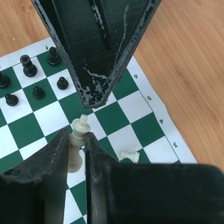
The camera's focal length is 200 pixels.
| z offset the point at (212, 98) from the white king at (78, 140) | 182 millimeters. |
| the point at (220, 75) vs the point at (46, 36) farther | The point at (220, 75). |
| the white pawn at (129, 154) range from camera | 267 millimeters. |
